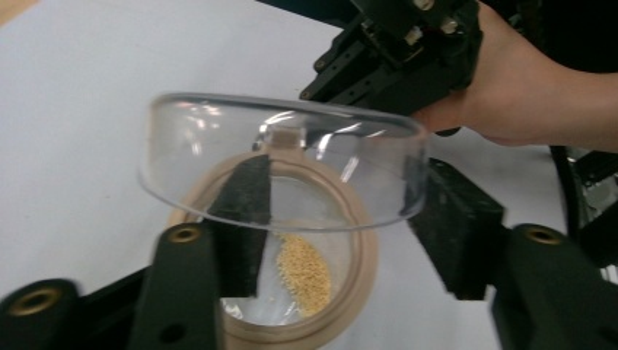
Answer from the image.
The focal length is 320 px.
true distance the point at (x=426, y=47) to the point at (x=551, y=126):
4 inches
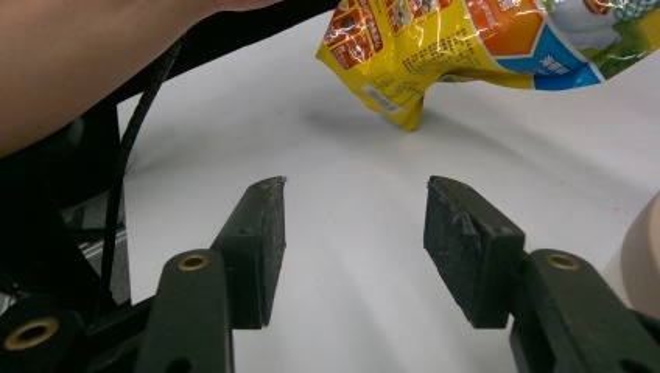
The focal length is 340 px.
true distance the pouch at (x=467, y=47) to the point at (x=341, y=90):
6 inches
